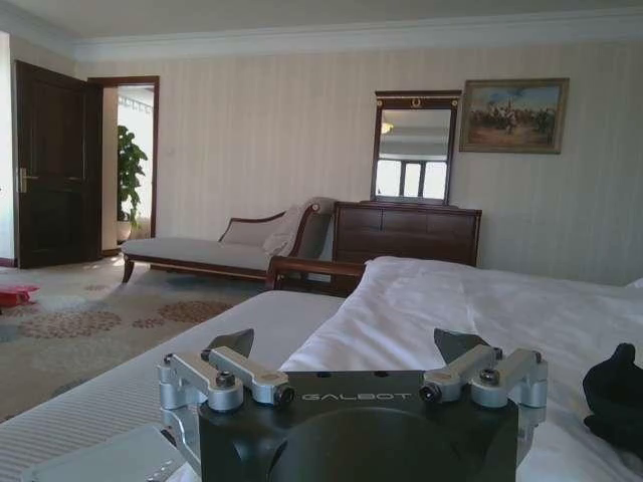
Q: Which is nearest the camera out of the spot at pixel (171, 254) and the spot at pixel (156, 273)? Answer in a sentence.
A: The spot at pixel (171, 254) and the spot at pixel (156, 273) differ in depth, and the closer of them is the spot at pixel (171, 254).
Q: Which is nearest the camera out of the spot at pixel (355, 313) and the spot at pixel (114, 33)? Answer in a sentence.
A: The spot at pixel (355, 313) and the spot at pixel (114, 33) differ in depth, and the closer of them is the spot at pixel (355, 313).
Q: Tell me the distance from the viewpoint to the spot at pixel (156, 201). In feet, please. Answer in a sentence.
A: Seen from the camera, the spot at pixel (156, 201) lies at a depth of 14.0 feet.
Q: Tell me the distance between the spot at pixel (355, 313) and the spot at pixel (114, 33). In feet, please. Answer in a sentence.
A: The spot at pixel (355, 313) and the spot at pixel (114, 33) sit about 14.9 feet from each other.
